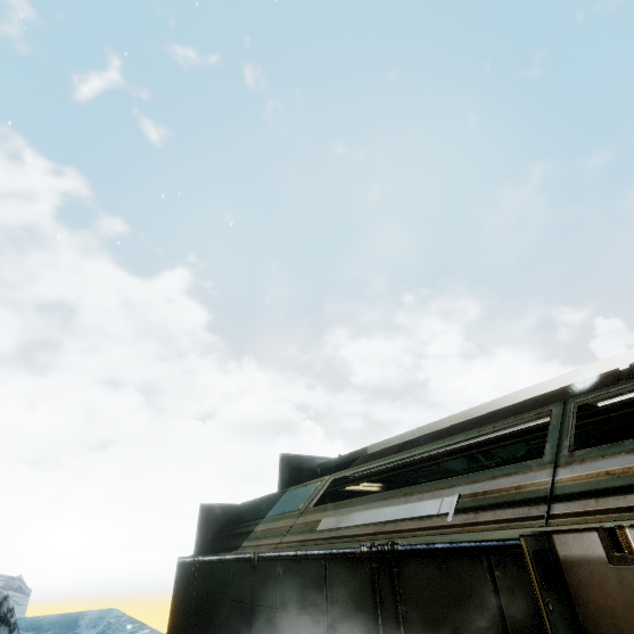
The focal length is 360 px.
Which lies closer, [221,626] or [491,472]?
[491,472]

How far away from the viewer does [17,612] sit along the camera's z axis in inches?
1640

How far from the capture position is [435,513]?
3013 millimetres

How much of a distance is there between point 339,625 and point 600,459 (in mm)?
2393

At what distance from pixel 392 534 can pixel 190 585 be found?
4.77 meters

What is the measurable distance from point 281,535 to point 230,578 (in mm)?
889

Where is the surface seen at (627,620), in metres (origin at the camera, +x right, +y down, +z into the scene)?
(1.48, 1.45, 1.74)

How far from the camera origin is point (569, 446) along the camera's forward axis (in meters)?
2.58

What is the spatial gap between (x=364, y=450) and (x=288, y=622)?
4.61 metres

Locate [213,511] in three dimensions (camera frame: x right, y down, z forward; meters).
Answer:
(-2.14, 4.05, 7.74)

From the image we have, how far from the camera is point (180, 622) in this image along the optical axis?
6.14m

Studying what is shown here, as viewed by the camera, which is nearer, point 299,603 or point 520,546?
point 520,546

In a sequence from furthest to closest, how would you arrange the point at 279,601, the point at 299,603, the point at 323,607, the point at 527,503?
the point at 279,601
the point at 299,603
the point at 323,607
the point at 527,503

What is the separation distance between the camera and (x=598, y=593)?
186 cm

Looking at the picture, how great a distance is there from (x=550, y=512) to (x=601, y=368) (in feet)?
10.6

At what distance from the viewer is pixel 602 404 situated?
313cm

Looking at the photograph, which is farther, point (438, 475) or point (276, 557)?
point (438, 475)

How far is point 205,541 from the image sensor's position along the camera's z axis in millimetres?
7430

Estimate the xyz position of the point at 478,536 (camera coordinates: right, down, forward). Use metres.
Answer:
(0.98, 1.33, 2.22)

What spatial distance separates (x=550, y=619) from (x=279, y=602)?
2.91m

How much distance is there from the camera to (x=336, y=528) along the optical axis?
4.02m

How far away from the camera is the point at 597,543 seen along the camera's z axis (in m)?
1.91

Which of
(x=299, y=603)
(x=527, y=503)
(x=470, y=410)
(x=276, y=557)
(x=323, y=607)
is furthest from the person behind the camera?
(x=470, y=410)
